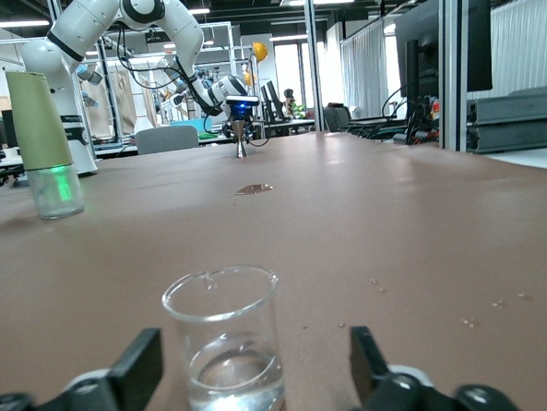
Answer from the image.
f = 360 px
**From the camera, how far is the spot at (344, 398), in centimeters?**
16.5 centimeters

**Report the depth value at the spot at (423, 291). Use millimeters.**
247 millimeters

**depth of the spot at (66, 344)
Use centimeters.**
23.5 centimeters

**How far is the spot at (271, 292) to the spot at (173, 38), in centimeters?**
107.5 centimeters

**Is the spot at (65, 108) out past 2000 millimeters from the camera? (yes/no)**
no

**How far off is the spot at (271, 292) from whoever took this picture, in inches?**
7.9 inches

